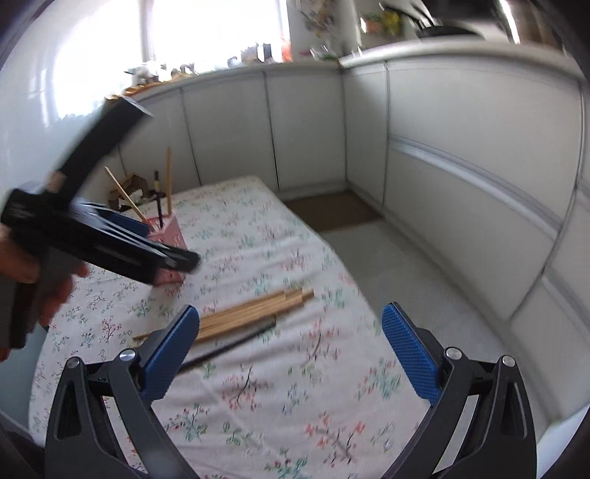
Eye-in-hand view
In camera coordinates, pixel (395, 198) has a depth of 0.871 m.
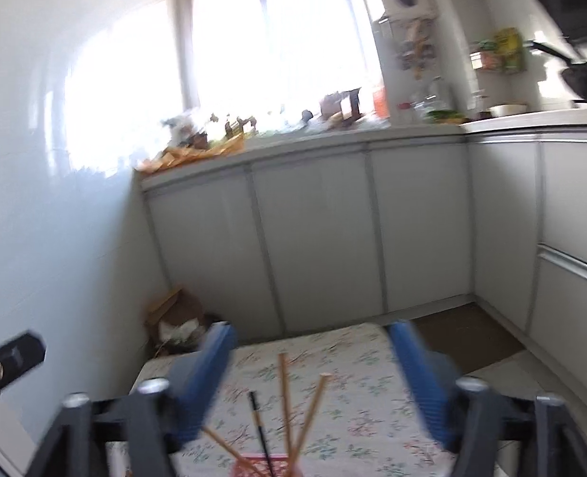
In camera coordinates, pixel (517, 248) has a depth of 0.730 m.
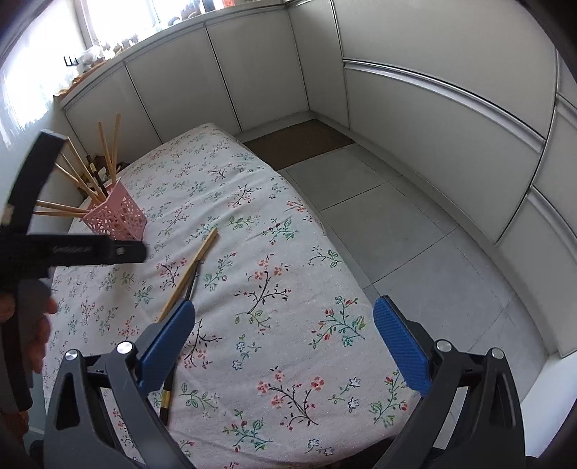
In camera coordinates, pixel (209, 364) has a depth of 0.177 m.
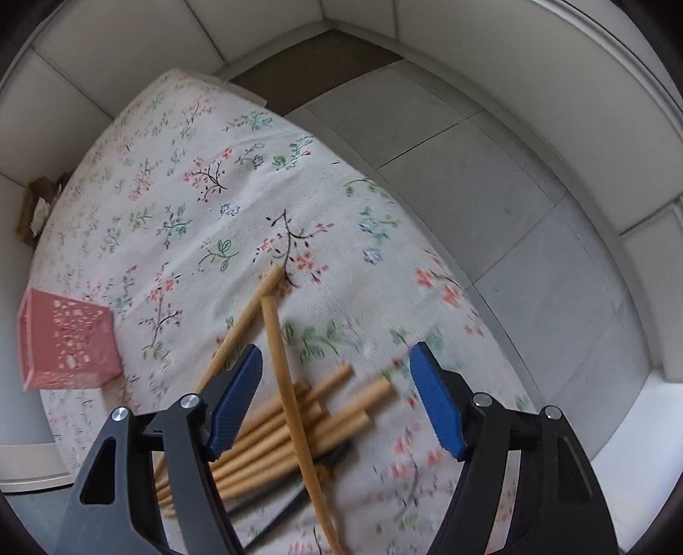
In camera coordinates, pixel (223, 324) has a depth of 0.157 m.
